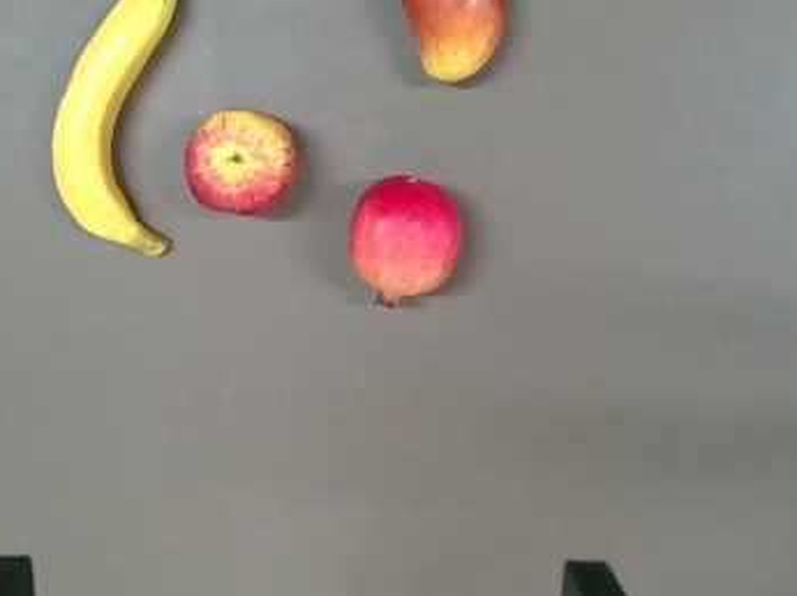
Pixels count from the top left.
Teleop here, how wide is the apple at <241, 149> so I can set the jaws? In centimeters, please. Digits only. 7.2
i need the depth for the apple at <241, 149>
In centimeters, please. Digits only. 57.5
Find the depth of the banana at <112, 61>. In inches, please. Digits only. 23.8
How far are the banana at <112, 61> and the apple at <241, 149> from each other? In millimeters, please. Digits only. 114
